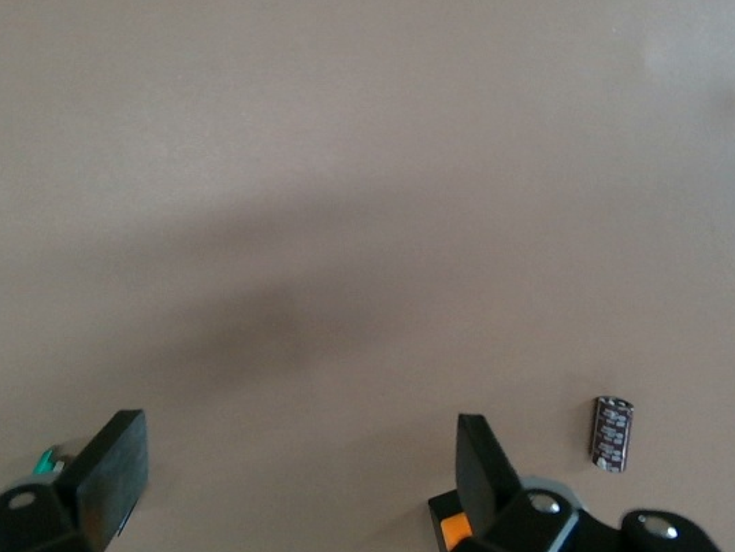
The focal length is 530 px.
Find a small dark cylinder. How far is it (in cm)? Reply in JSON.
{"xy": [611, 433], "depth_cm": 48.3}
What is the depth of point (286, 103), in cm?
41.6
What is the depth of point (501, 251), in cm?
46.6
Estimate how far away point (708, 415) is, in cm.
53.0
